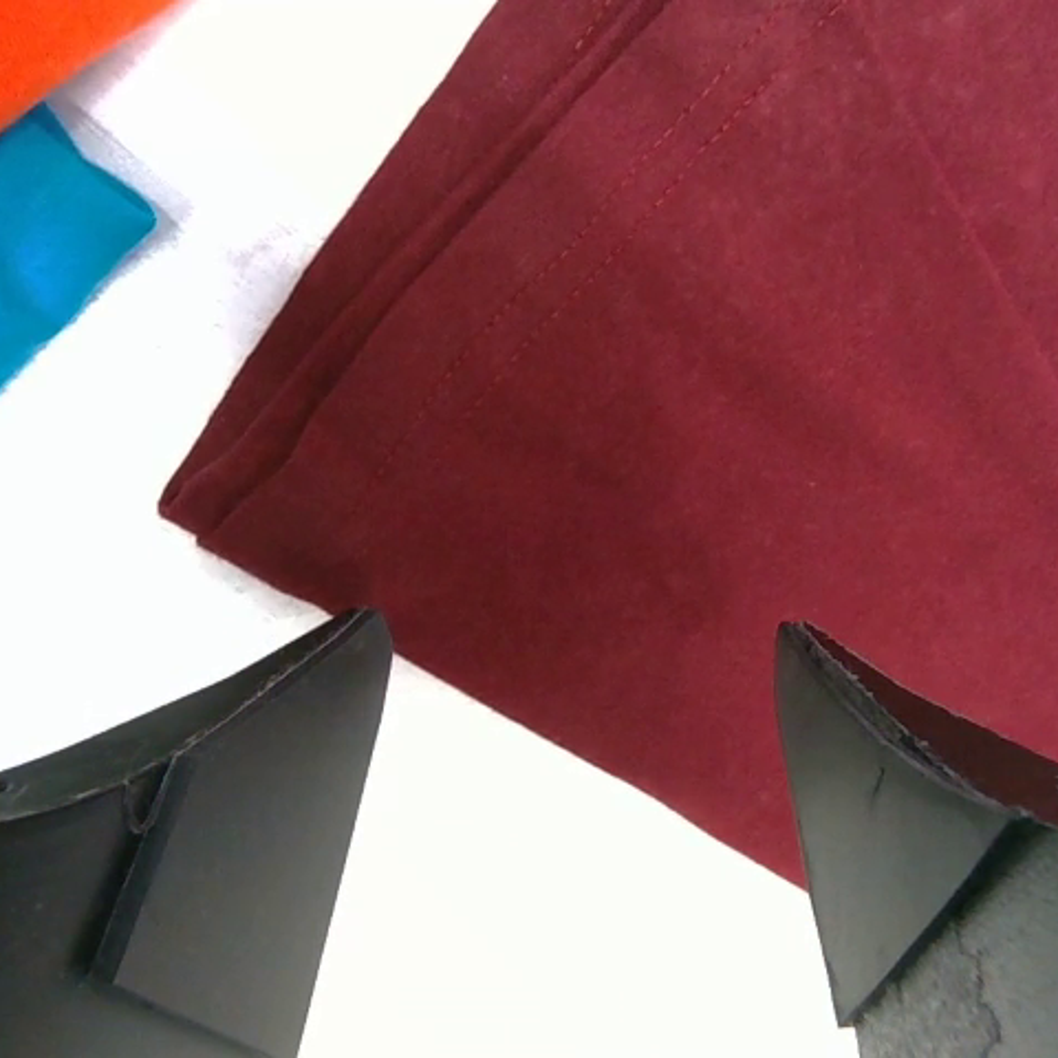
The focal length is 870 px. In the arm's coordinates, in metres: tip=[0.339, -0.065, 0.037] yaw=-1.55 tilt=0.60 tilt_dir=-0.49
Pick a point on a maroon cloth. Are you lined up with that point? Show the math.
Maroon cloth: at (887, 325)
Where the gripper would land if lowered straight down: (547, 591)
Error right in the image ≈ 0.067 m
Error up in the image ≈ 0.049 m
Image right, in the arm's axes = (cos(yaw), sin(yaw)) = (cos(-1.55), sin(-1.55)) = (0.021, -1.000)
Image up, in the arm's axes = (-sin(yaw), cos(yaw)) = (1.000, 0.021)
Move = error right × image right + error up × image up = 0.067 × (0.021, -1.000) + 0.049 × (1.000, 0.021) = (0.050, -0.066) m
New position = tip + move = (0.339, -0.065) + (0.050, -0.066) = (0.389, -0.131) m
Length of the move = √(0.050² + (-0.066)²) = 0.083 m
Lined up (within 0.02 m)? 0.083 ≥ 0.02, so no
